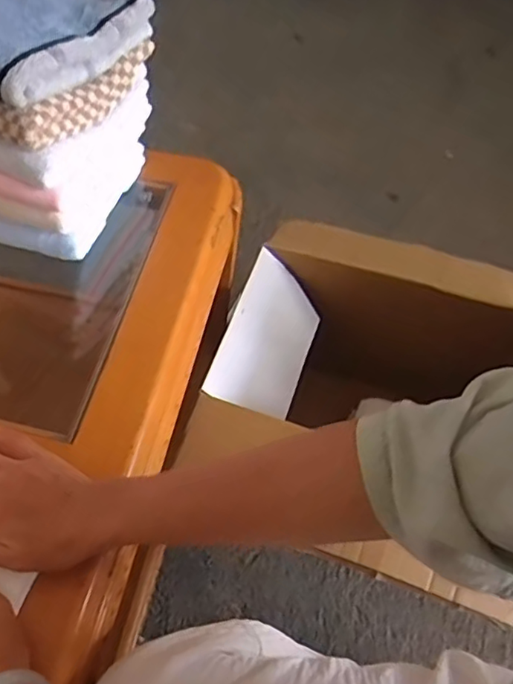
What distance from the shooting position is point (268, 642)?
0.451 metres

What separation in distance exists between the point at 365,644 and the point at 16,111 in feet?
2.422

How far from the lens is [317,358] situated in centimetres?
99.8

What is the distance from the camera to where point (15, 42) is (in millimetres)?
509

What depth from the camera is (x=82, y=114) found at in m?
0.570

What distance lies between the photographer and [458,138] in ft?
4.620

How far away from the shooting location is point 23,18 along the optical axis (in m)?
0.543

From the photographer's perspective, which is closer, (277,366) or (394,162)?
(277,366)

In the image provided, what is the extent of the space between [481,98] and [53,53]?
3.440ft

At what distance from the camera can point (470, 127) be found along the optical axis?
4.556ft

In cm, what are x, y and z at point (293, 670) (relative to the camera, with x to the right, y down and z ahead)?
(2.6, 24.2, 41.2)

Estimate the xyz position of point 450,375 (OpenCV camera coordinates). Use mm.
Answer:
(270, 59, 926)

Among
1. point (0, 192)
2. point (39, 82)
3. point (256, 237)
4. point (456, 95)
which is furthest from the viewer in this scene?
point (456, 95)

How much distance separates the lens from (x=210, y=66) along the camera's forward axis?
5.204 feet

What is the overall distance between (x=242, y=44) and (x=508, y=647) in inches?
54.93

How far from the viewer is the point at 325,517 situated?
1.278 ft

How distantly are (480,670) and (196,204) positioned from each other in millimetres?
524

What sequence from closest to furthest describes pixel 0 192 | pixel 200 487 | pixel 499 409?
1. pixel 499 409
2. pixel 200 487
3. pixel 0 192

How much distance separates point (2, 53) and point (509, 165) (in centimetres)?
119.0

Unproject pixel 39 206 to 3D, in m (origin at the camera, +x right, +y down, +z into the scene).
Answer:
(-0.208, -0.124, 0.563)

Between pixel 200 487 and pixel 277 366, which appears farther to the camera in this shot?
pixel 277 366

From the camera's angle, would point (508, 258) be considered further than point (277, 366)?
Yes

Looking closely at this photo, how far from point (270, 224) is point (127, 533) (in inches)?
35.84
